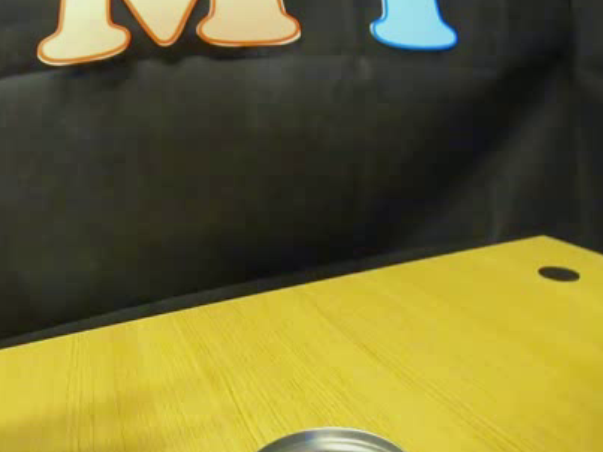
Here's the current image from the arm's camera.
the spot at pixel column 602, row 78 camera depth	74.0 cm
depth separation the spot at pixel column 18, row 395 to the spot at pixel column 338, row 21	27.6 cm
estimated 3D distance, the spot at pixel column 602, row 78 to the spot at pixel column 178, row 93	75.5 cm
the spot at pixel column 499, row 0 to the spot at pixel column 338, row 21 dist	31.1 cm
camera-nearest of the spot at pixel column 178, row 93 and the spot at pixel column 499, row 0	The spot at pixel column 178, row 93
